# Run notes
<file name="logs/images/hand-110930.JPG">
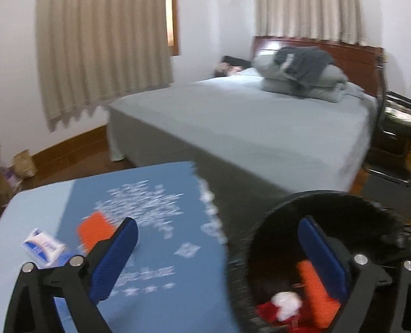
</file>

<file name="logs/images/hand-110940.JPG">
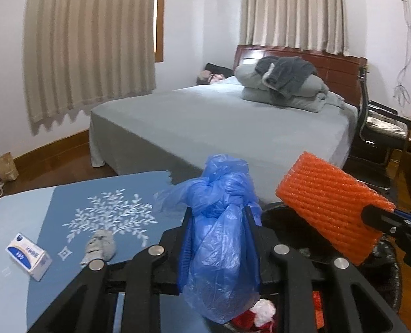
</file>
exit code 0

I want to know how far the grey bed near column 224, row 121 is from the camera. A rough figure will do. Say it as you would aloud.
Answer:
One hundred two centimetres
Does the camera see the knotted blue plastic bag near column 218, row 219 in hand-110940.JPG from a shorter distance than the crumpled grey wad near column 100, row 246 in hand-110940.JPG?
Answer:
Yes
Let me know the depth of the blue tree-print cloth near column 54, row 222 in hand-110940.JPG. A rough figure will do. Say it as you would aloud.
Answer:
Thirty-three centimetres
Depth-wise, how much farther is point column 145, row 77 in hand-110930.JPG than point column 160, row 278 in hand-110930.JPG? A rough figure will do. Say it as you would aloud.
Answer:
One hundred seventy-nine centimetres
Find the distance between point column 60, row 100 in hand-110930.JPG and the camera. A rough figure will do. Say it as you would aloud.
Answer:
One hundred fifty-one centimetres
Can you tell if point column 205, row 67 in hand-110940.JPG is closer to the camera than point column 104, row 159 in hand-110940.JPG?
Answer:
No
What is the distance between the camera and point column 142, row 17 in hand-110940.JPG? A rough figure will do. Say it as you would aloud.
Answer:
One hundred seventy-four centimetres
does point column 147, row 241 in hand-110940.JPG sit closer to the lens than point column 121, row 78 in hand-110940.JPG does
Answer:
Yes
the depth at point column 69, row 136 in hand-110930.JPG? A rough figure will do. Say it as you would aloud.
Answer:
One hundred seventy-seven centimetres
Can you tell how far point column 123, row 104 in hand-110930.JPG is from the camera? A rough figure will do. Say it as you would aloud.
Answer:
One hundred thirty-nine centimetres
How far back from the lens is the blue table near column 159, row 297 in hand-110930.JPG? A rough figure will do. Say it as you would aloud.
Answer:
Twenty-two centimetres
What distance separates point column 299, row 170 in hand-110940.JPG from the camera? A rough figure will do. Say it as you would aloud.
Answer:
Twenty centimetres
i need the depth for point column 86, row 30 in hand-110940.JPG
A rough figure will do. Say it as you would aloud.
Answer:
One hundred thirty-nine centimetres
